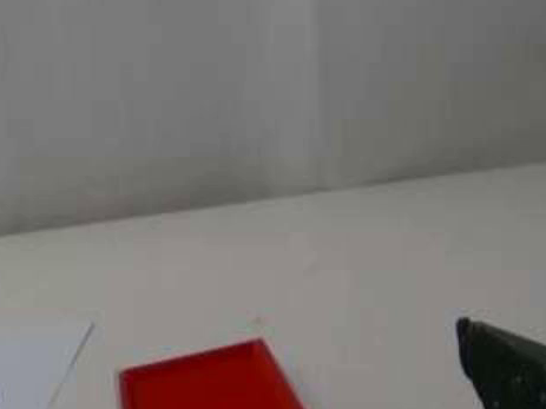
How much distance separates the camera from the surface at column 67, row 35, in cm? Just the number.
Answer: 53.6
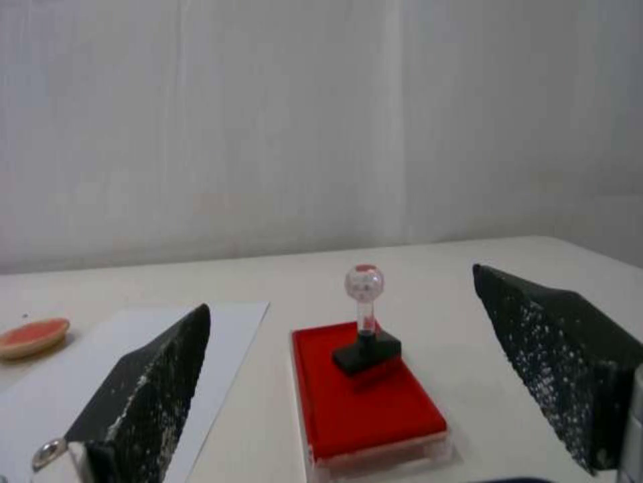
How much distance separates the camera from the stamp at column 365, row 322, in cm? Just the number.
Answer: 23.2
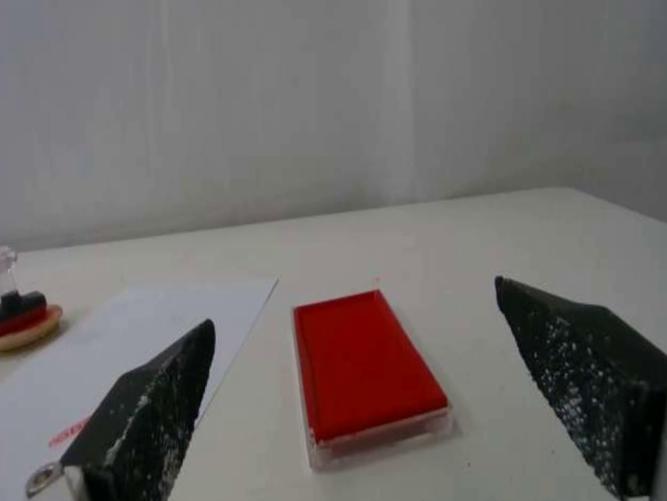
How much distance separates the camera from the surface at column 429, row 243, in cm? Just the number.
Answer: 42.7
